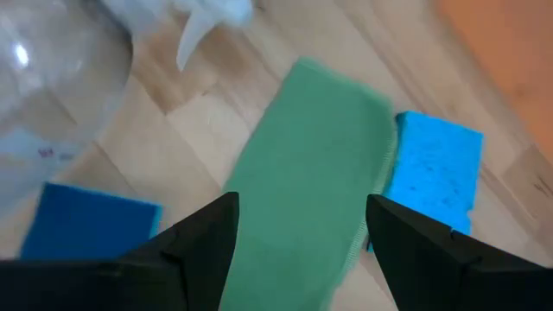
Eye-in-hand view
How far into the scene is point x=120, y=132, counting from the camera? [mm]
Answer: 182 mm
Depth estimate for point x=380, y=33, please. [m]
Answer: 0.221 m
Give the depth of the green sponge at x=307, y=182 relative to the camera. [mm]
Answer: 197 mm
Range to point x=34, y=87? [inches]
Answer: 6.9 in
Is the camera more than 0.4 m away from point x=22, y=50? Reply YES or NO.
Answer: NO
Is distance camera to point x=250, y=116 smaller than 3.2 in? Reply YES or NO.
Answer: NO
